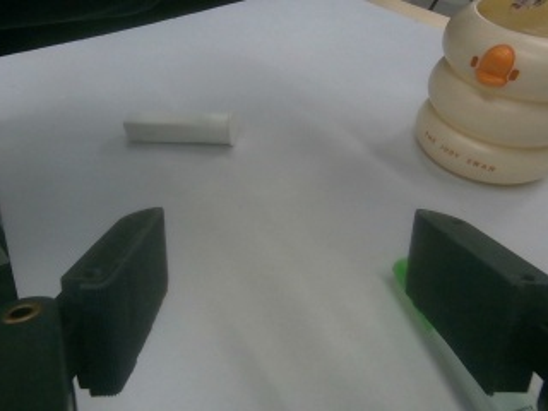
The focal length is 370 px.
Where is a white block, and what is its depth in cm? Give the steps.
Position in the image: (182, 129)
Opposite edges: (124, 129), (235, 129)
Size in the image = 235 − 124 = 111 px
Actual size ≈ 9.2 cm
Depth = focal length × actual size ÷ size in the image = 370 × 9.2 ÷ 111 = 30.7 cm
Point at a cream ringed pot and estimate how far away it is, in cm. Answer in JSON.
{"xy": [519, 95], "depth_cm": 21.2}
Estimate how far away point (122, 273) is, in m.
0.07
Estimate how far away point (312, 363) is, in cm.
18.1
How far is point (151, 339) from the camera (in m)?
0.19
